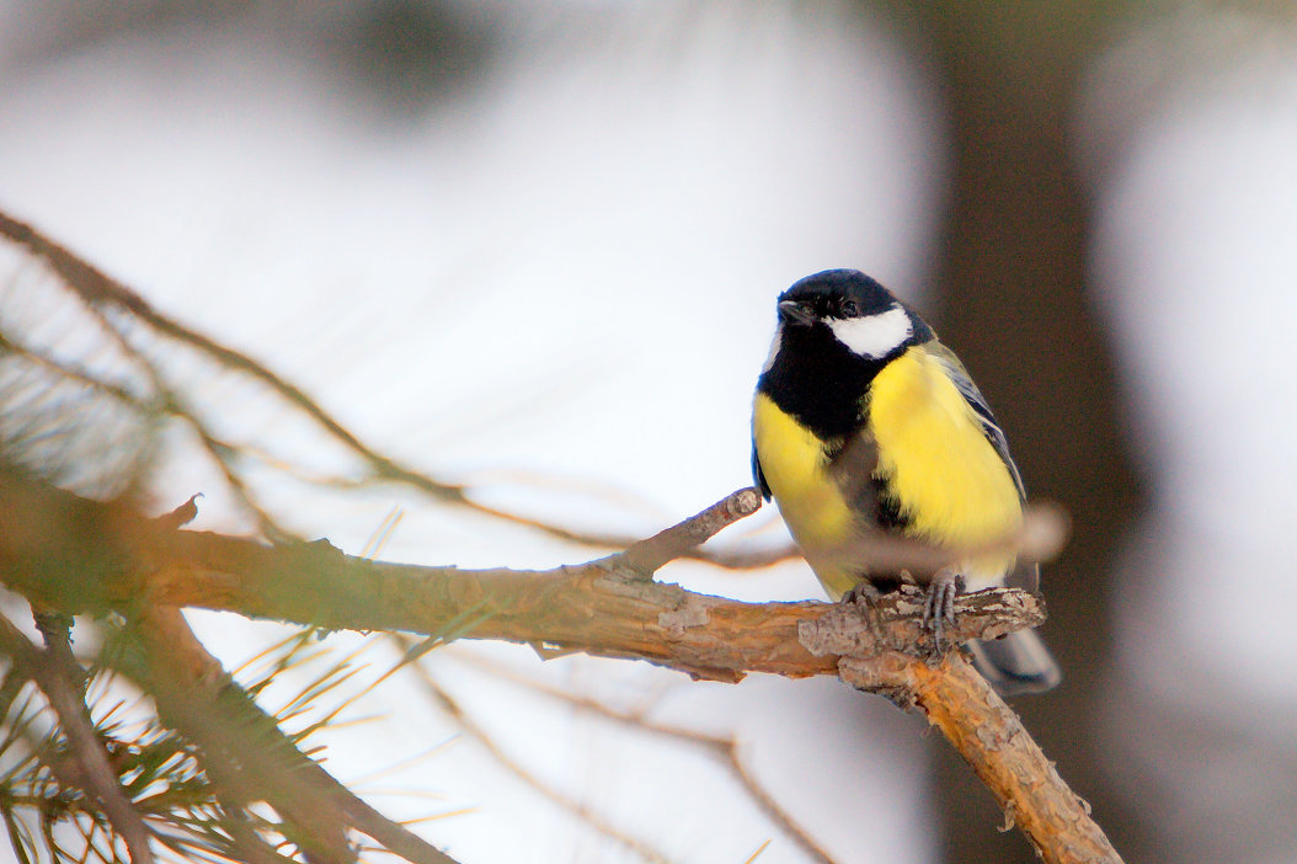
Find the depth of the bird. In centimetres, please. Answer in a sentence.
=> The camera is separated from the bird by 37.8 cm.
Point [358, 72] — depth, in centimetres? Answer in a sentence.
=> The distance between the lens and point [358, 72] is 49.2 cm.
Estimate the camera's range to point [1120, 736]. In centimetres, please. Answer in a sentence.
=> The photo places point [1120, 736] at a depth of 49.4 cm.
